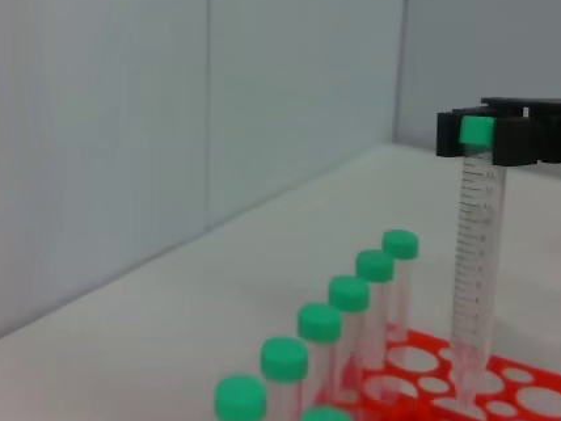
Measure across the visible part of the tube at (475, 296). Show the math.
True span ≈ 15.9 cm
Endpoints: (470, 411), (484, 118)
Span in the image = sqrt((484 - 470)^2 + (411 - 118)^2) = 293 px
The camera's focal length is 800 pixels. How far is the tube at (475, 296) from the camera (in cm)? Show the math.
Distance = focal length * true span / span in the image = 800 * 15.9 / 293 = 43.4 cm
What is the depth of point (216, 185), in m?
0.757
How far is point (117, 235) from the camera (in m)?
0.660
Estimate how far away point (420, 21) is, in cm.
98.8
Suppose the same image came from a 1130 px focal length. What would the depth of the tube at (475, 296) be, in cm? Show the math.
Distance = focal length * true span / span in the image = 1130 * 15.9 / 293 = 61.3 cm
